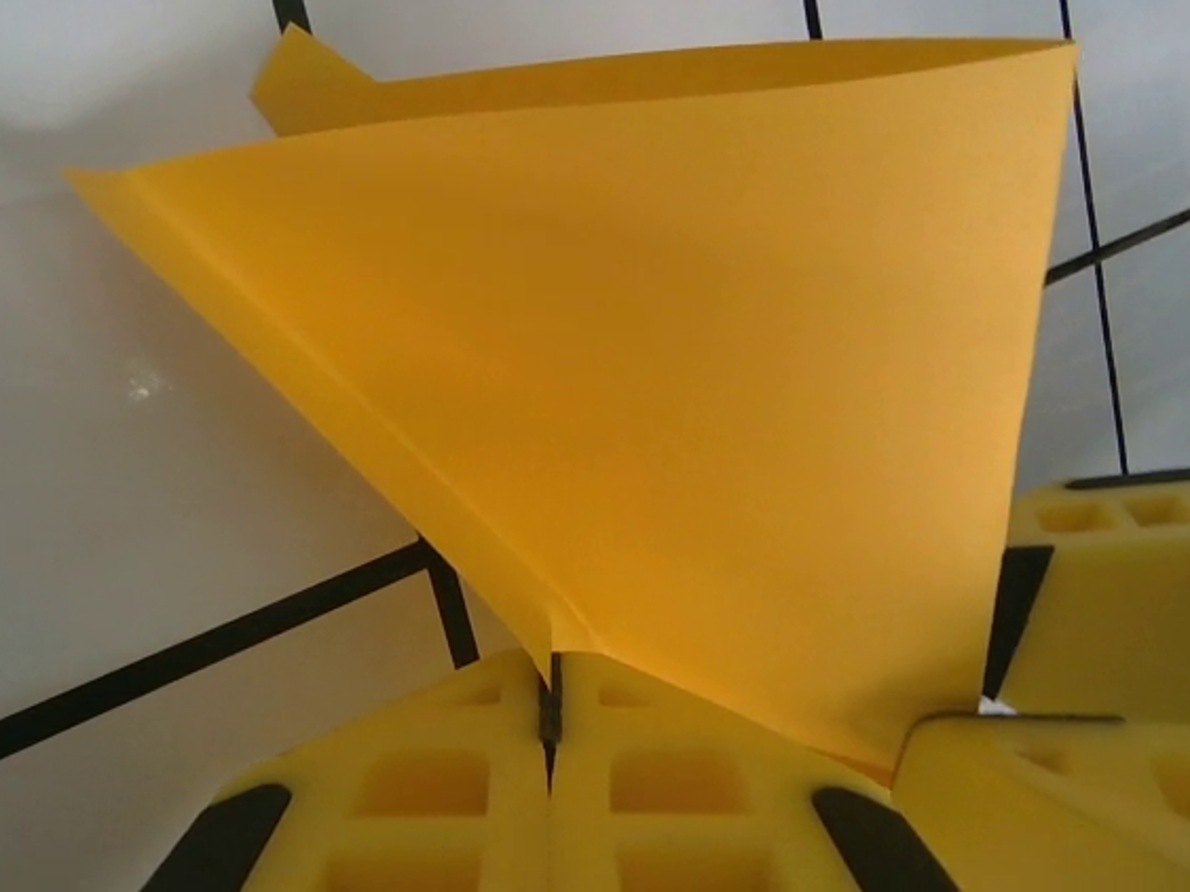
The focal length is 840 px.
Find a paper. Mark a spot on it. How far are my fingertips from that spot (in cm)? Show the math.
Where the fingertips would meet: pixel (551, 694), depth: about 9.4 cm
Paper: pixel (666, 330), depth: about 8.4 cm
Forward = object depth - fingertip depth = 8.4 - 9.4 = -1.0 cm
Right of the fingertips: about 1.1 cm
Down from the fingertips: about -4.0 cm
Total distance = sqrt(forward^2 + right^2 + down^2) = sqrt((-1.0)^2 + 1.1^2 + (-4.0)^2) = 4.3 cm
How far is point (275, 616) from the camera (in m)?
0.10
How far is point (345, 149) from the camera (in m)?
0.08
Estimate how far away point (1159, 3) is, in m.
0.24
